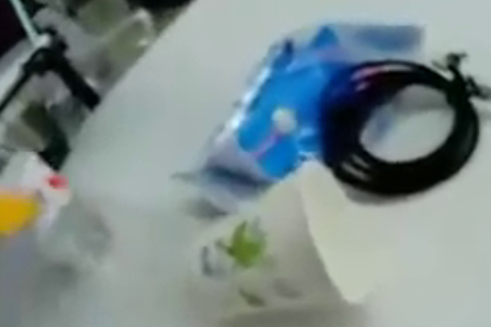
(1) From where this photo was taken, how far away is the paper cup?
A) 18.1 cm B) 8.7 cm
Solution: A
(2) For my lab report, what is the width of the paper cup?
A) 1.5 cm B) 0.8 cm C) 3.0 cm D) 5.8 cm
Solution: D
